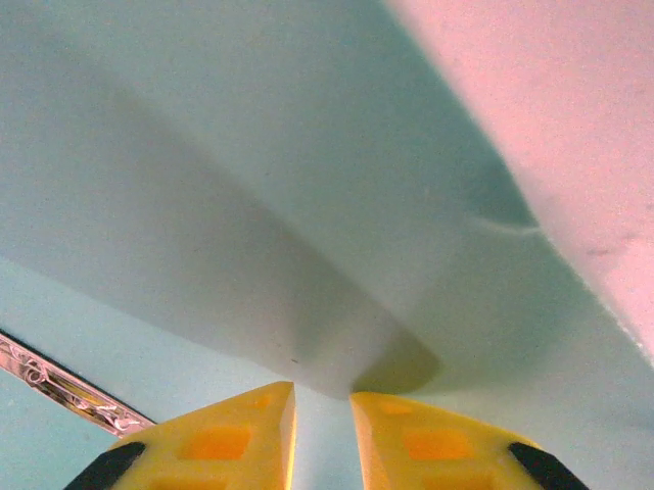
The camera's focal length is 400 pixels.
Q: Camera-to-surface at (325,474) range?
A: It's about 14 cm away.
Q: Along the viewing direction, how far away is the surface at (241,436)?
A: Approximately 7 cm.
Q: 10 cm — is the surface at (451,361) closer than that to the camera?
A: Yes.
Q: I'm wondering how far the surface at (241,436) is from the surface at (451,361).
A: My estimate is 4 cm.
Q: How far from the surface at (325,474) is the surface at (372,409)?
A: Around 8 cm.
